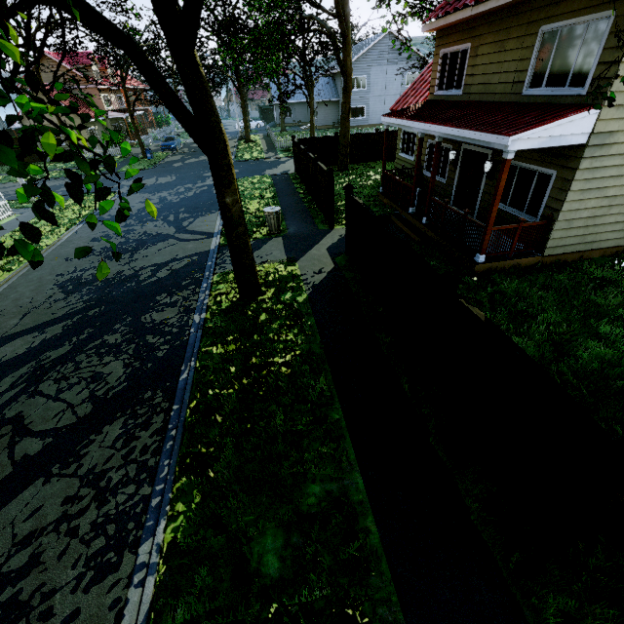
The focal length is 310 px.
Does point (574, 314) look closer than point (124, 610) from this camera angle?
No

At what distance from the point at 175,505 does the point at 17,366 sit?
18.5 ft

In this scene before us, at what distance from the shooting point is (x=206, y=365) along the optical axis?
6797 mm

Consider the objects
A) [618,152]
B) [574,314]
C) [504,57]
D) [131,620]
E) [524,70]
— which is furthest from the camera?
[504,57]

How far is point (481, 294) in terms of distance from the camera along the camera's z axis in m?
7.77

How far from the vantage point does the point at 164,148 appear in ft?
110

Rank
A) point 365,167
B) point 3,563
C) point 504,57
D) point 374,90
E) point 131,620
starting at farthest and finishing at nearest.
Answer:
point 374,90 > point 365,167 > point 504,57 > point 3,563 > point 131,620

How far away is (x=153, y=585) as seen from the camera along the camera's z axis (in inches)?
147

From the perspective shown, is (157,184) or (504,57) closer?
(504,57)

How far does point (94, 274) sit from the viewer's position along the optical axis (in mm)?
10719

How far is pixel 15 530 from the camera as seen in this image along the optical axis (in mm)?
4320

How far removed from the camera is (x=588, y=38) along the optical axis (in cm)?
684

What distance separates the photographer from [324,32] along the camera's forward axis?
17266 millimetres

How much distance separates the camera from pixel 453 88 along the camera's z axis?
452 inches

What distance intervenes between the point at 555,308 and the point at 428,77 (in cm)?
1491

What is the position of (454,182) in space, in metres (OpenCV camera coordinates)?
(5.56, -5.03, 12.14)

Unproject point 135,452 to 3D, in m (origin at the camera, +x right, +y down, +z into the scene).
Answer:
(-2.95, 2.35, 5.20)

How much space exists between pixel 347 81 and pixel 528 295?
16480mm

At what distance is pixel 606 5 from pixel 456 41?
5660mm

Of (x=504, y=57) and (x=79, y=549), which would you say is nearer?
(x=79, y=549)

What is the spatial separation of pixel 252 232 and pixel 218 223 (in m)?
2.53

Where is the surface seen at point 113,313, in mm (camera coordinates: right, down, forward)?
(-5505, 41, 8656)

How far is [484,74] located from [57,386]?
1450 centimetres
